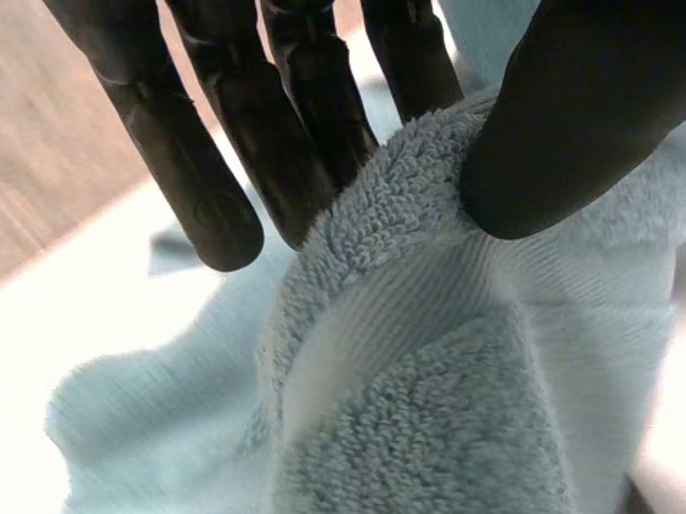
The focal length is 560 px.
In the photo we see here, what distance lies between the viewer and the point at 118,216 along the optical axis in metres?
0.730

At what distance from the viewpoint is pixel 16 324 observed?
550mm

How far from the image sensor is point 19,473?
311 mm

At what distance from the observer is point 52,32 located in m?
0.681

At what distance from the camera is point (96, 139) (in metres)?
0.721

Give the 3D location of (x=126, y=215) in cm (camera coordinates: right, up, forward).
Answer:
(-26.7, 5.2, 71.3)

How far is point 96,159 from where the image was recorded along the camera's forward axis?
2.373ft

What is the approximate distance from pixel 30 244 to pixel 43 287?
9.9 cm

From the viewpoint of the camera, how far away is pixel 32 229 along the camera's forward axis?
0.689 meters

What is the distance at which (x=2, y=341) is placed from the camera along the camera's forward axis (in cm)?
52.9

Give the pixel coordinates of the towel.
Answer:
(448, 410)

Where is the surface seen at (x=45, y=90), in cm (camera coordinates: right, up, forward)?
(-35.1, 19.6, 68.2)
